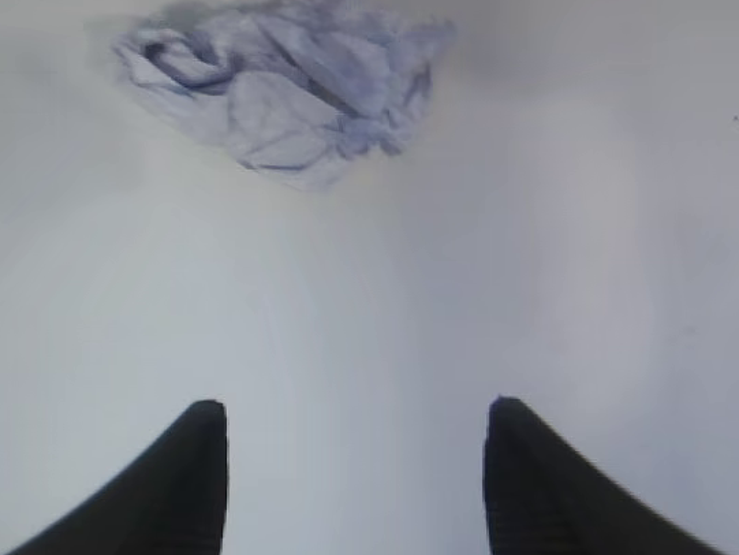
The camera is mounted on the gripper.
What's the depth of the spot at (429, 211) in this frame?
About 281 mm.
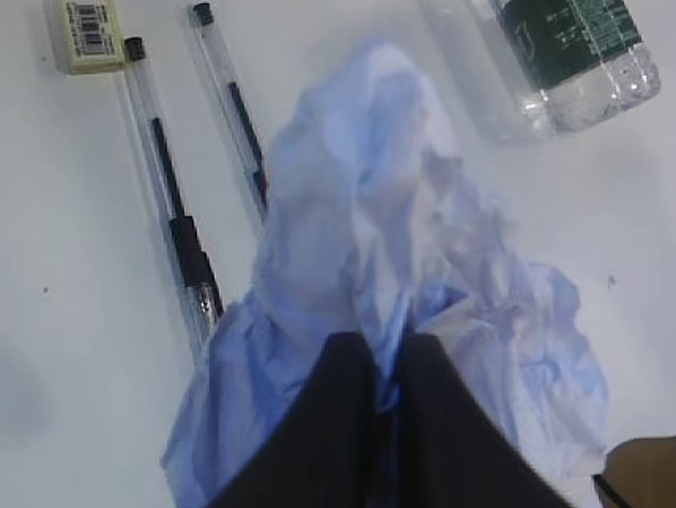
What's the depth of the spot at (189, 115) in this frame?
About 350 mm.
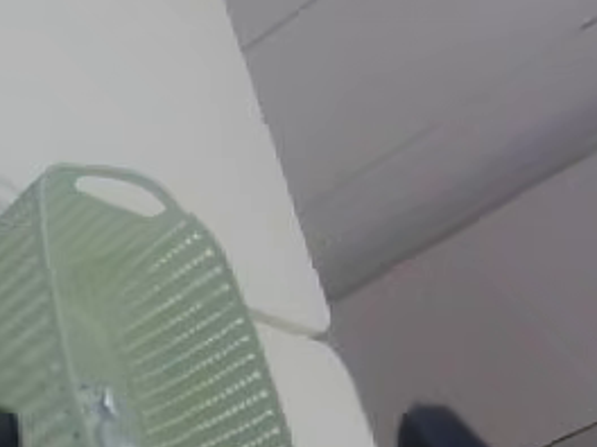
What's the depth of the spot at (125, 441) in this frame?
About 511 mm.
